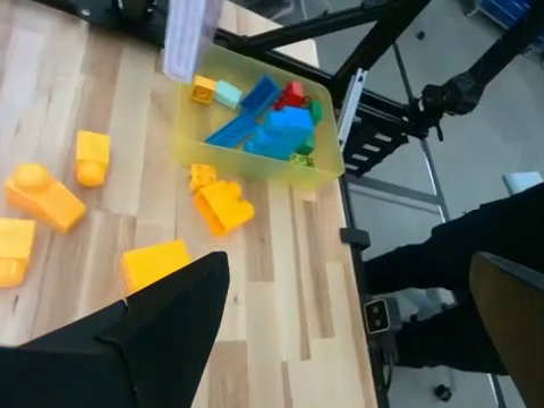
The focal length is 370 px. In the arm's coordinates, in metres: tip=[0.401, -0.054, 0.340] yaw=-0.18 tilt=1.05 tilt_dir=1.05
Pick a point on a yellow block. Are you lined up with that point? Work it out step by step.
Yellow block: at (151, 262)
Spot straight below the gripper: (153, 404)
Error right in the image ≈ -0.041 m
Error up in the image ≈ 0.128 m
Image right, in the arm's axes = (cos(yaw), sin(yaw)) = (cos(-0.18), sin(-0.18)) = (0.984, -0.179)
Image up, in the arm's axes = (-sin(yaw), cos(yaw)) = (0.179, 0.984)
Move = error right × image right + error up × image up = -0.041 × (0.984, -0.179) + 0.128 × (0.179, 0.984) = (-0.017, 0.133) m
Target = tip + move = (0.401, -0.054) + (-0.017, 0.133) = (0.384, 0.079) m
Length of the move = √((-0.017)² + 0.133²) = 0.134 m
Lined up (within 0.02 m)? 0.134 ≥ 0.02, so no
